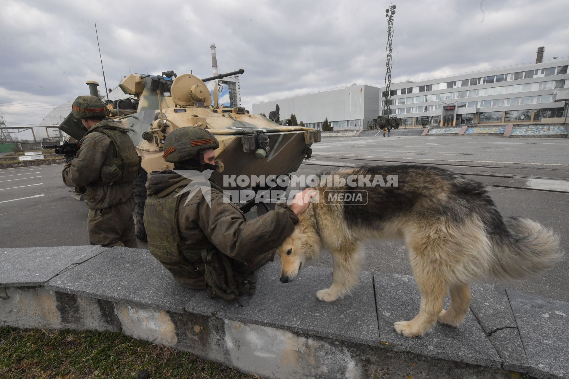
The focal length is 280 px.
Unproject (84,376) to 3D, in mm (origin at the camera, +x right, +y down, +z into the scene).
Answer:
(-1526, 1431, 2119)

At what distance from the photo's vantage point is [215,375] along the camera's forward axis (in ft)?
6.91

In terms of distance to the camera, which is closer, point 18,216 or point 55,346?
point 55,346

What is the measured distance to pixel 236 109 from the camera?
20.4 feet

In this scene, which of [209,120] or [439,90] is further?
[439,90]

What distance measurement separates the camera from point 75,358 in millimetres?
2287

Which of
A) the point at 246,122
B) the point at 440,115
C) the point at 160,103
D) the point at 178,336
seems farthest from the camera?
the point at 440,115

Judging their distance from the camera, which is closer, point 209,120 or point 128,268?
point 128,268

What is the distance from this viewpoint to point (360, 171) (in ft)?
7.52

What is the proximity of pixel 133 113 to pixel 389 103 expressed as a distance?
179ft

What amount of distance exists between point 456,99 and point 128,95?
5345cm

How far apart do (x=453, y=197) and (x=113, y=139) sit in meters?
3.53

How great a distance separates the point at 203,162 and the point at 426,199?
1601 mm

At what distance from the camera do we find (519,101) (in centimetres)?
4175

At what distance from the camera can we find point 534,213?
16.7ft

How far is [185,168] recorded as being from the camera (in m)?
2.06

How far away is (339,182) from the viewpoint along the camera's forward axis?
7.43 feet

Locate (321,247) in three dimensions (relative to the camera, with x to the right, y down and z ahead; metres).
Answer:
(0.31, 0.49, 2.33)

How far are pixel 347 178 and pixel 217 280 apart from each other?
1.27 meters

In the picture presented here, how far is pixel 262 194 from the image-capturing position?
220 inches

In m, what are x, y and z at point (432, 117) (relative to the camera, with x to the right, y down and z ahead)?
(26.64, -12.85, 49.88)

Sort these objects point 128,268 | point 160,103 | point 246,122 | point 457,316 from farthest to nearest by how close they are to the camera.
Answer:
point 246,122
point 160,103
point 128,268
point 457,316

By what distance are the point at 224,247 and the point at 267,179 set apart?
395cm
